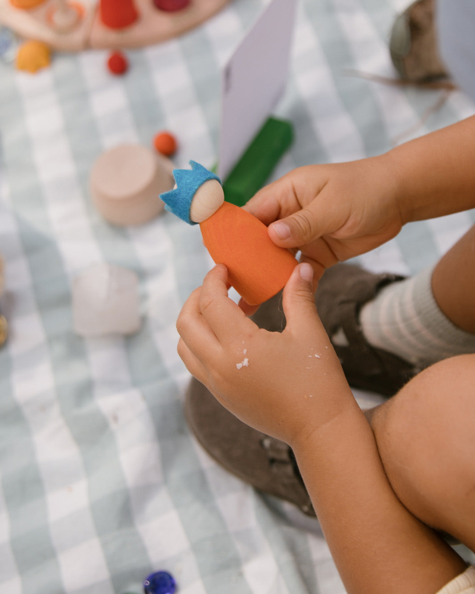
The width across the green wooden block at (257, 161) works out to 20 millimeters.
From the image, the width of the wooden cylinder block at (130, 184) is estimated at 50 millimeters.
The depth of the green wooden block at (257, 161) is 451 millimeters.
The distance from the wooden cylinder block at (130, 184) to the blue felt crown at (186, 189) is 166 millimeters.
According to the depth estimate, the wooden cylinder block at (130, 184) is 437 millimeters from the camera.
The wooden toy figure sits 292 millimeters from the camera.
